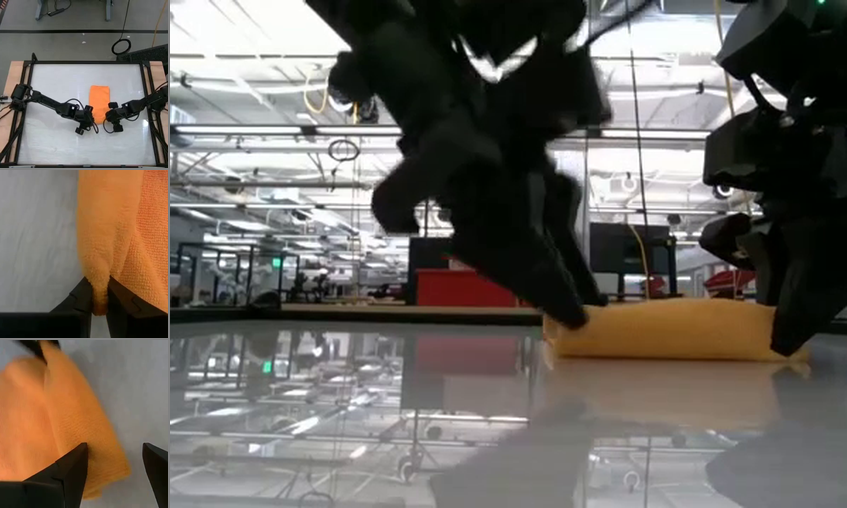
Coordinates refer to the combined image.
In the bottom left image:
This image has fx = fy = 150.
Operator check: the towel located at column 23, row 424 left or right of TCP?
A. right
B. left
B
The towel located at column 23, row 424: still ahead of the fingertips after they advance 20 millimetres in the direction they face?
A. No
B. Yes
B
